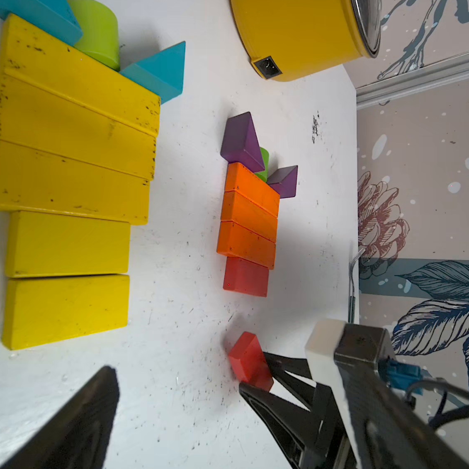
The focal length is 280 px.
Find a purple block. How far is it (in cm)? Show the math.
Position in the image: (240, 149)
Opposite edges: (231, 117), (244, 165)
Span in pixels = √((244 − 231)² + (165 − 117)²) = 50 px
Actual span ≈ 4.9 cm
Distance = focal length × actual span / span in pixels = 280 × 4.9 / 50 = 27.4 cm
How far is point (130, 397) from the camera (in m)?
0.19
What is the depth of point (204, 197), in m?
0.26
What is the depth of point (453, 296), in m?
0.60
